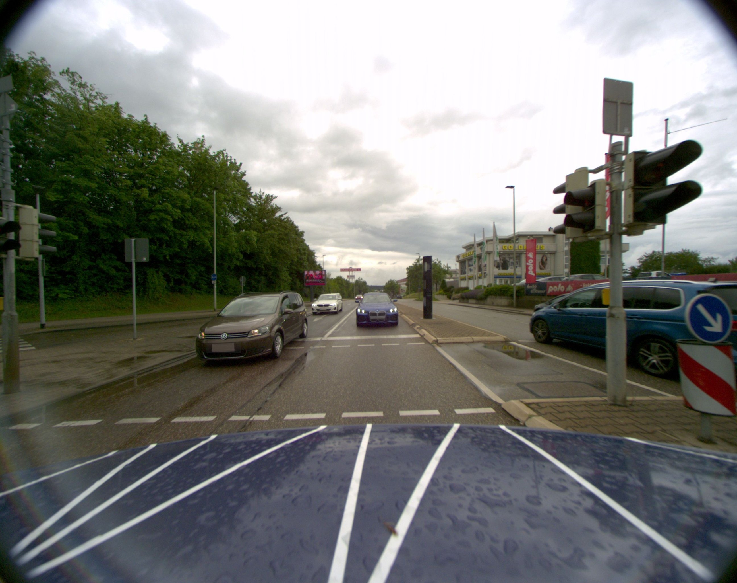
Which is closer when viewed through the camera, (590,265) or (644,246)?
(644,246)

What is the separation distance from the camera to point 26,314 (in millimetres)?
14790

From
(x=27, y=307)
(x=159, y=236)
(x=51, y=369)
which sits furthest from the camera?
(x=159, y=236)

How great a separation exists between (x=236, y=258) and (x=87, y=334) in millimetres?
17964

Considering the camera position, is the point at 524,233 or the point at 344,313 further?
the point at 524,233

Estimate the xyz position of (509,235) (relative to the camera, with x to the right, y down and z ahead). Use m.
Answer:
(28.34, -11.95, 52.68)

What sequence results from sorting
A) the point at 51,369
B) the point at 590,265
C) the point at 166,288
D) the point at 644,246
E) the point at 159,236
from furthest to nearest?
the point at 590,265, the point at 166,288, the point at 159,236, the point at 51,369, the point at 644,246

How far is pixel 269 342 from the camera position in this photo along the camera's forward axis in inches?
229

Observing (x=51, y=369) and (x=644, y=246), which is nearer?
(x=644, y=246)

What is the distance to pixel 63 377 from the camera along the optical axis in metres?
5.29

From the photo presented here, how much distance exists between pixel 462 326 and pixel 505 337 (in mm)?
1921

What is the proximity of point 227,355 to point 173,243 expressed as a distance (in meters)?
20.9

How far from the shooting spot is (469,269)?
6008cm

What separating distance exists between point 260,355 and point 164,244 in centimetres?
2378

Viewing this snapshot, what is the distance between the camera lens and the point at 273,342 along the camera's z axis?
591 centimetres

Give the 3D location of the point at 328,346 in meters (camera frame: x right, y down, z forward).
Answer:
(-1.28, 1.61, 8.01)

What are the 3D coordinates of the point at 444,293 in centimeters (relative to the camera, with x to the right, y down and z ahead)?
(1742, -24, 6014)

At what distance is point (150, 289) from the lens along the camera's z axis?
22681mm

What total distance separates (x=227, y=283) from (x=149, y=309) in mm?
9328

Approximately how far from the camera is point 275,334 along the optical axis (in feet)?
19.8

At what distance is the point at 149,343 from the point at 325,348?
5781 mm

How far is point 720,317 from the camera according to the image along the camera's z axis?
222 cm

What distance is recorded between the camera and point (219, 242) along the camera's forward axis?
22.3 meters
